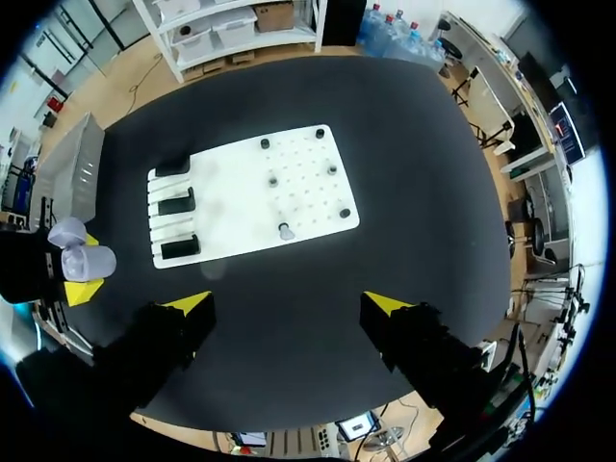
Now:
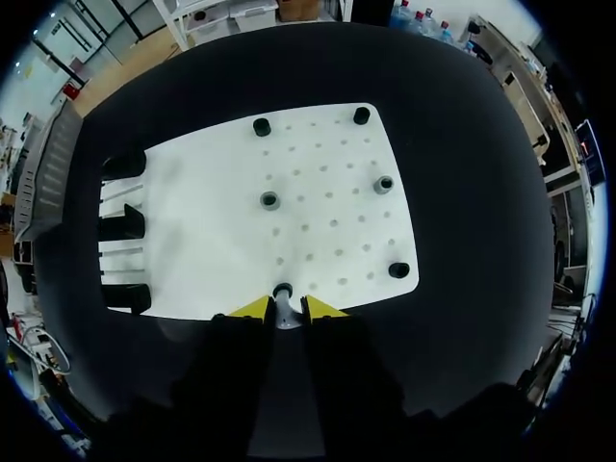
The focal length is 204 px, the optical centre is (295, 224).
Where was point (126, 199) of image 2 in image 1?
[177, 188]
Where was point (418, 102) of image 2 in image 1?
[358, 117]
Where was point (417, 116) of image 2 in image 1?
[356, 127]
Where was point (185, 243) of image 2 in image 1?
[225, 210]
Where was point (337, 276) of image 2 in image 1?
[311, 218]
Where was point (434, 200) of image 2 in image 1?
[366, 176]
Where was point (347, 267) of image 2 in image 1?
[316, 213]
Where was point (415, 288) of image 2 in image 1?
[358, 224]
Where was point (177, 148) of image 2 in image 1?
[212, 156]
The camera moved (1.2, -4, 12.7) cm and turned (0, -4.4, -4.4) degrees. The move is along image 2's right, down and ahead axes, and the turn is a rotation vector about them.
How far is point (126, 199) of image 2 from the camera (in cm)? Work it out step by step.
In image 1: (177, 188)
Lens distortion: too large to triangulate
Depth by eye ~ 14.6 cm
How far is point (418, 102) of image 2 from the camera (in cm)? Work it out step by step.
In image 1: (358, 117)
Lens distortion: too large to triangulate
Depth by eye ~ 15.4 cm
